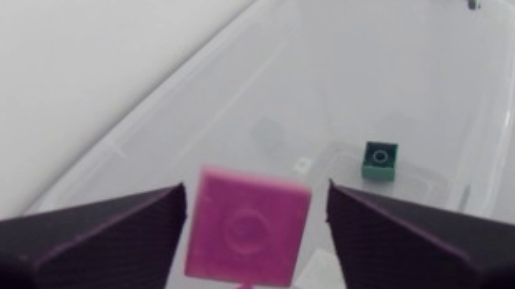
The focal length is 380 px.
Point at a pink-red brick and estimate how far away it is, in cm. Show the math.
Pixel: (243, 236)
Endpoints: (193, 220), (301, 238)
Span in the image = √((301 − 193)² + (238 − 220)²) = 109 px
True span ≈ 3.0 cm
Distance from the camera = focal length × true span / span in the image = 380 × 3.0 / 109 = 10.5 cm
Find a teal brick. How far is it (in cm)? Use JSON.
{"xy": [381, 161], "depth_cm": 33.0}
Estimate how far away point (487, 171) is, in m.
0.131
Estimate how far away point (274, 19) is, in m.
0.291
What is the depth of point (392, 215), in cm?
6.7
